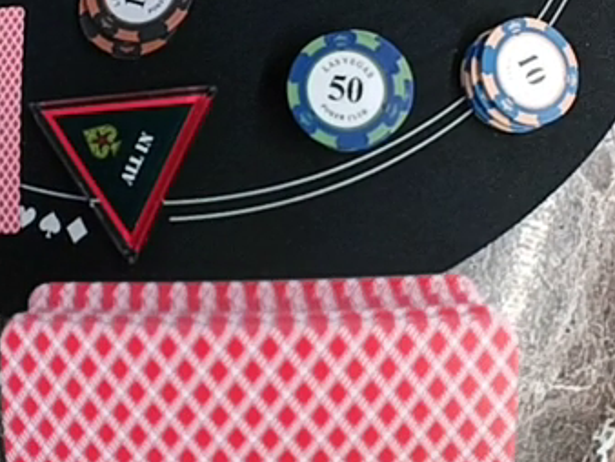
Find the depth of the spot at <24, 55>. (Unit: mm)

212 millimeters.

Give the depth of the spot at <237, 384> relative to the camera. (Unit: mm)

70 millimeters.

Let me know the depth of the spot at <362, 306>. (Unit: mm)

74 millimeters.

